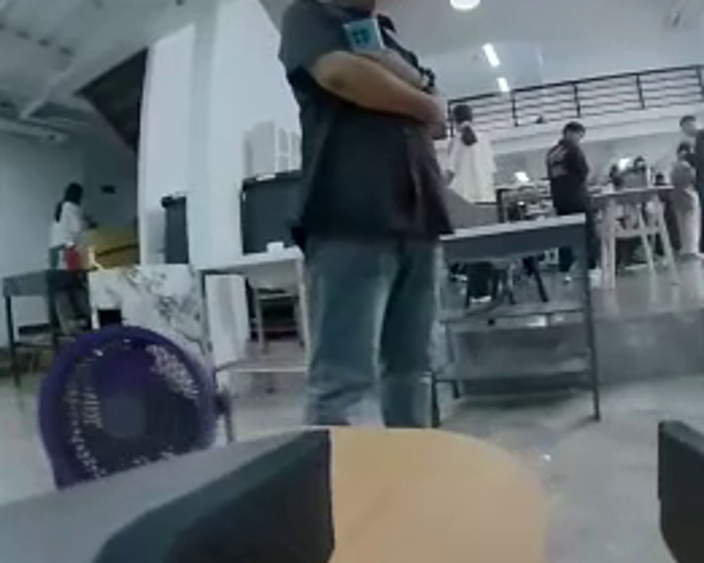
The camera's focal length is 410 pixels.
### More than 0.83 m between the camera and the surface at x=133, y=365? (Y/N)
N.

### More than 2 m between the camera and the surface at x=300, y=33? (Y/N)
N.

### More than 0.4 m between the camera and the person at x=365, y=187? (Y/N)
Y.

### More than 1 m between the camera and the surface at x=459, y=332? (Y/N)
Y.

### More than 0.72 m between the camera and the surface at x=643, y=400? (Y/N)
Y.

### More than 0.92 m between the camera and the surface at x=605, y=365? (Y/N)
Y.

